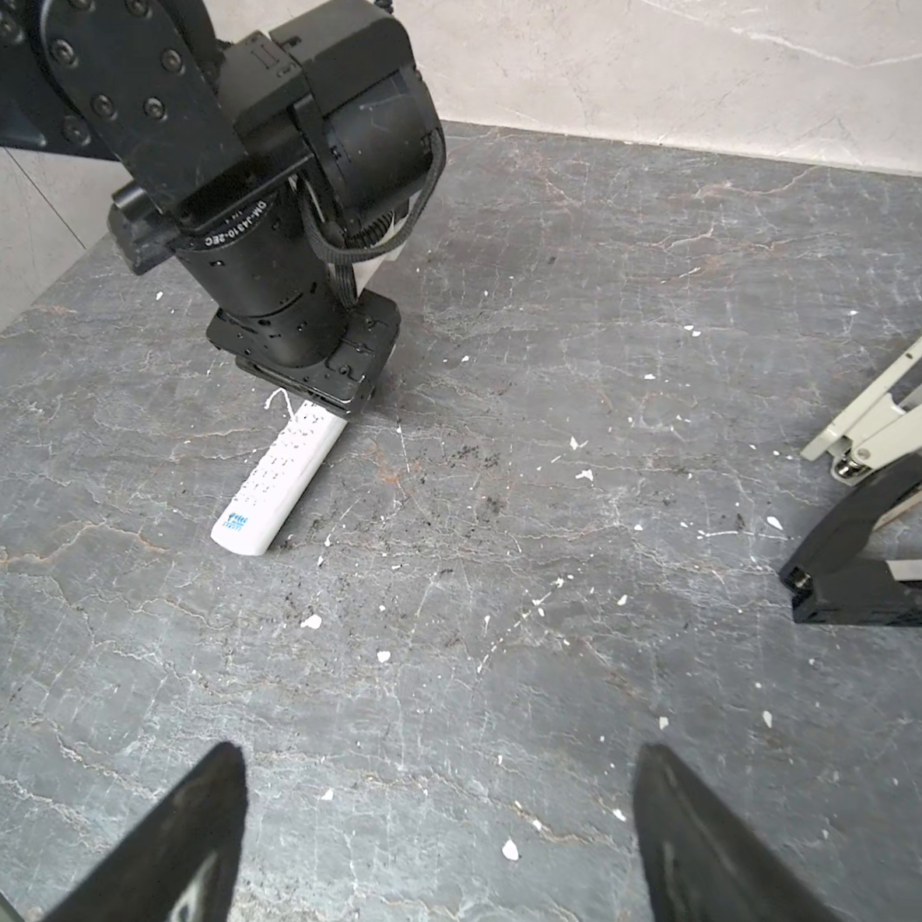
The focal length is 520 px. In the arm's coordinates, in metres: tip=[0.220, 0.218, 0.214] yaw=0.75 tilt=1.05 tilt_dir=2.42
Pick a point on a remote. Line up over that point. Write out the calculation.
Remote: at (277, 477)
Going straight down, the gripper lands at: (504, 808)
Gap right in the image ~ -0.145 m
Gap up in the image ~ 0.186 m
Image right, in the arm's axes = (cos(yaw), sin(yaw)) = (cos(0.75), sin(0.75)) = (0.732, 0.682)
Image up, in the arm's axes = (-sin(yaw), cos(yaw)) = (-0.682, 0.732)
Move = gap right * image right + gap up * image up = -0.145 * (0.732, 0.682) + 0.186 * (-0.682, 0.732) = (-0.233, 0.037) m
New position = tip + move = (0.220, 0.218) + (-0.233, 0.037) = (-0.013, 0.255) m
Length of the move = sqrt((-0.233)**2 + 0.037**2) = 0.236 m
Lined up to begin with (within 0.02 m)? 0.236 >= 0.02, so no
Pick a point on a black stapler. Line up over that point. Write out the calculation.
Black stapler: at (899, 566)
Going straight down, the gripper lands at: (504, 808)
Gap right in the image ~ 0.210 m
Gap up in the image ~ 0.096 m
Image right, in the arm's axes = (cos(yaw), sin(yaw)) = (cos(0.75), sin(0.75)) = (0.732, 0.682)
Image up, in the arm's axes = (-sin(yaw), cos(yaw)) = (-0.682, 0.732)
Move = gap right * image right + gap up * image up = 0.210 * (0.732, 0.682) + 0.096 * (-0.682, 0.732) = (0.088, 0.213) m
New position = tip + move = (0.220, 0.218) + (0.088, 0.213) = (0.308, 0.431) m
Length of the move = sqrt(0.088**2 + 0.213**2) = 0.230 m
Lined up to begin with (within 0.02 m)? 0.230 >= 0.02, so no
